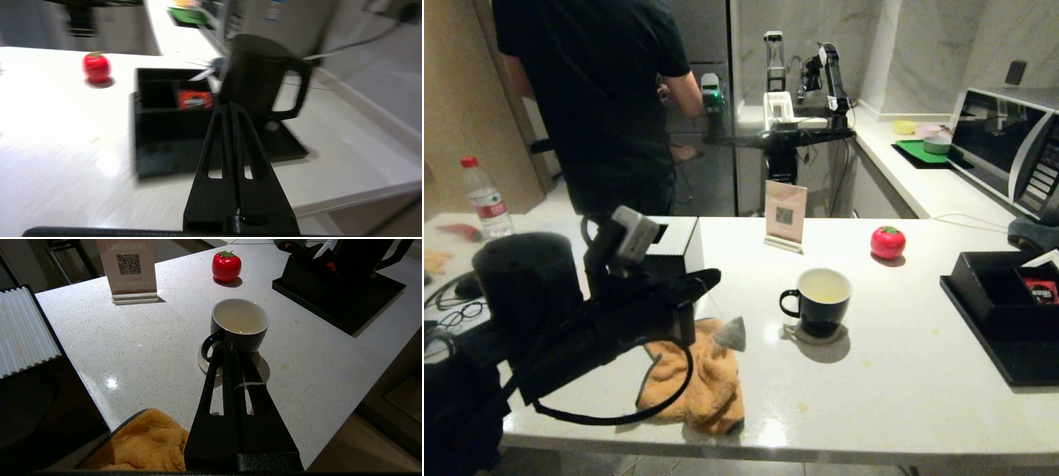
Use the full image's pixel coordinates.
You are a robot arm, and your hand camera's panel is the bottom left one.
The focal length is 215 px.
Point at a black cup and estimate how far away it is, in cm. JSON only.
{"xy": [240, 323], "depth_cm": 39.0}
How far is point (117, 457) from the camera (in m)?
0.264
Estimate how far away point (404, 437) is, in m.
1.164
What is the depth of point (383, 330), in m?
0.507
